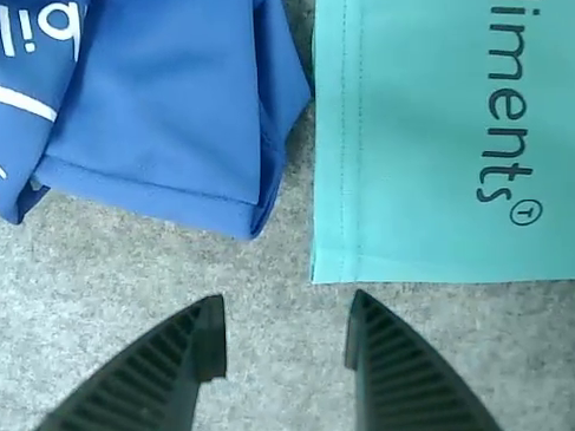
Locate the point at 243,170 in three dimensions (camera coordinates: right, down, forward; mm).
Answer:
(-14, -15, 172)

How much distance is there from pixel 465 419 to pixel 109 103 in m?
0.136

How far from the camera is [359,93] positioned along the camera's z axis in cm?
21.3

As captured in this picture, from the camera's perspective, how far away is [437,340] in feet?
0.775

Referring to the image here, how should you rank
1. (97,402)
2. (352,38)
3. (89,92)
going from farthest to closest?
(352,38)
(89,92)
(97,402)

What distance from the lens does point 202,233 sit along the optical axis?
0.744 feet

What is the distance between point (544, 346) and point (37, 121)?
0.720 feet

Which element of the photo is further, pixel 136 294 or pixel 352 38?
pixel 136 294

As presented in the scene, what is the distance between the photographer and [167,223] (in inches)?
8.90

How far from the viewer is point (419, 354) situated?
10.8cm

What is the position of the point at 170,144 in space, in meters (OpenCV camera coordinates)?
(-0.037, -0.022, 0.167)

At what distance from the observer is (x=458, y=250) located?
22.4cm

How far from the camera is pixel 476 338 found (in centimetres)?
23.6

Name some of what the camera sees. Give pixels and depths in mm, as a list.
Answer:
- blue shirt (154, 77): 170 mm
- teal hem (448, 232): 222 mm

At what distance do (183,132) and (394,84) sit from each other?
3.54 inches

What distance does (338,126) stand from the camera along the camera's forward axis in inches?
8.50

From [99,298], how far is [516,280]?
0.179 metres

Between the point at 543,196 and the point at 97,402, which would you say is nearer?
the point at 97,402
